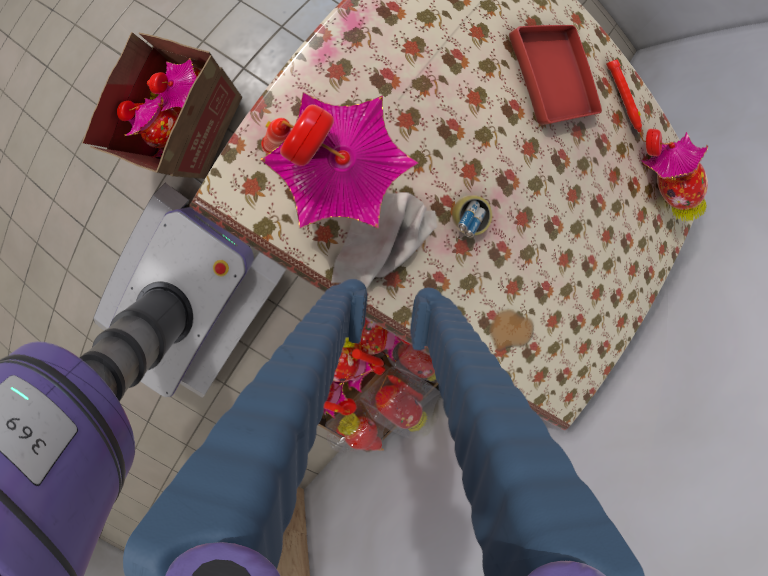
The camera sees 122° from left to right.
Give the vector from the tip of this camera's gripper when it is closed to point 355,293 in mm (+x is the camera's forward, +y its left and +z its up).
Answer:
(-26, 26, 17)

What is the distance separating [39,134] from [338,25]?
1.382 metres

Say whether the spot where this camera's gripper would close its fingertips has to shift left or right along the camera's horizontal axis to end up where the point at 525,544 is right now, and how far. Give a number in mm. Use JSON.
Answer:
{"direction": "right", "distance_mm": 25}

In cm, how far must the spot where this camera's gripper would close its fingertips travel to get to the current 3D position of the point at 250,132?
30.8

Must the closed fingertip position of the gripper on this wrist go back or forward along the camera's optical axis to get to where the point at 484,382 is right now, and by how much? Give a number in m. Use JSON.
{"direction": "back", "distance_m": 0.167}

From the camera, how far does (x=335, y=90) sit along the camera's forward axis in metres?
0.426

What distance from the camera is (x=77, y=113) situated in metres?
0.888

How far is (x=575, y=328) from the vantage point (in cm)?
61.3

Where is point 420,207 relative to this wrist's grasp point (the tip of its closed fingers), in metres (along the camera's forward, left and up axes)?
(0.168, -0.044, 0.128)

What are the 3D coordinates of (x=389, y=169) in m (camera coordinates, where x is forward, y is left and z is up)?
(0.338, -0.005, 0.115)

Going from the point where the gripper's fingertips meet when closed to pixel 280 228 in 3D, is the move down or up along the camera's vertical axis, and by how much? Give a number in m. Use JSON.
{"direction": "up", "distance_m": 0.100}

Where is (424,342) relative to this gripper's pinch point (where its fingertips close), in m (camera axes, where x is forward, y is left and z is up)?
(-0.031, -0.026, -0.020)

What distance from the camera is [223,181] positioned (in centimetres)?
42.8

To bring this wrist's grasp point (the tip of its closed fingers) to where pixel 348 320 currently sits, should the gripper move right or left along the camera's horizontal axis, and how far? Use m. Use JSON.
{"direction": "left", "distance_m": 0.030}

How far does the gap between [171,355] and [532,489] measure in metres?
1.158

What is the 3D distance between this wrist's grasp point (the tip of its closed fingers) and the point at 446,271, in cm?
24.5

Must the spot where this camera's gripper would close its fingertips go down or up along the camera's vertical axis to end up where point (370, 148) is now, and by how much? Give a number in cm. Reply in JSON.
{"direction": "up", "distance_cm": 15.2}

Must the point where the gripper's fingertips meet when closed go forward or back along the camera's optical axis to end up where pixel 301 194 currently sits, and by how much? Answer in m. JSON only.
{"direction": "forward", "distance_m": 0.026}

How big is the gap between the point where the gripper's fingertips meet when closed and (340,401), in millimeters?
752

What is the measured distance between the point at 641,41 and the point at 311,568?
9.147ft
